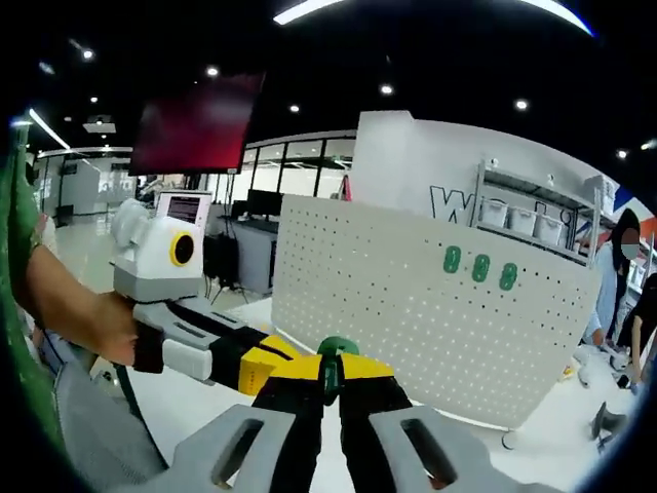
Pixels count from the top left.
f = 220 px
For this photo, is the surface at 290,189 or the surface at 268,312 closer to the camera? The surface at 268,312.
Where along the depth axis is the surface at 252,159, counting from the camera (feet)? 16.5 feet.
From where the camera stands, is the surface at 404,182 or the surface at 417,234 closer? The surface at 417,234.
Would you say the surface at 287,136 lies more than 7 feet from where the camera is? Yes.
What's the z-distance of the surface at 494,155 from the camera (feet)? 6.3 feet.
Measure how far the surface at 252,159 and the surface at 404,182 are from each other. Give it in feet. 13.8 feet.
